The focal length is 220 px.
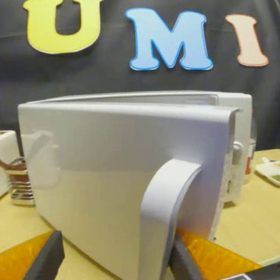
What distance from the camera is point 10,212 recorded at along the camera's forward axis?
0.42 m

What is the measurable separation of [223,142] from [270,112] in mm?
1002

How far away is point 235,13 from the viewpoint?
849mm

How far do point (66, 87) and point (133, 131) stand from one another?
2.319 ft

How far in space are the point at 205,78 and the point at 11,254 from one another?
36.73 inches

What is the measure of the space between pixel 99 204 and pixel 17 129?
0.69m

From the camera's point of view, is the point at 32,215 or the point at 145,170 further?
the point at 32,215

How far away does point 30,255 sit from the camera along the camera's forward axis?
97 millimetres

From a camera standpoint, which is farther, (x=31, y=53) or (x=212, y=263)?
(x=31, y=53)

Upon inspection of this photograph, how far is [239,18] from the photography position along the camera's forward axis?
0.85 m

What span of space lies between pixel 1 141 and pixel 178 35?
82.1cm

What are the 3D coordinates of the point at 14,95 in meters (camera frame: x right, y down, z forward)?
(-0.476, -0.196, 0.714)

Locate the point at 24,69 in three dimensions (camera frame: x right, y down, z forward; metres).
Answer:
(-0.441, -0.313, 0.710)

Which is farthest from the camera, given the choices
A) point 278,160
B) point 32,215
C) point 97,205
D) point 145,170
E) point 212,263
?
point 278,160

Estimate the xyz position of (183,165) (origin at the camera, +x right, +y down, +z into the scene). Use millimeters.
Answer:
(27, 18, 133)

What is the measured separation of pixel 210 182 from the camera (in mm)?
127

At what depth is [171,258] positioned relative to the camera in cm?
12.4

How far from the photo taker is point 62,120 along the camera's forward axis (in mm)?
220

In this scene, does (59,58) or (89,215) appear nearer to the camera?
(89,215)

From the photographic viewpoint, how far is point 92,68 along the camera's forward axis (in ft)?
2.57

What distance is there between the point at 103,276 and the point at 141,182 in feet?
0.75

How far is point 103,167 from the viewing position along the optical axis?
19.0 cm

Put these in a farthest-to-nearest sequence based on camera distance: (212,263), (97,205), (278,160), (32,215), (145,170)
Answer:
(278,160) > (32,215) > (97,205) > (145,170) > (212,263)
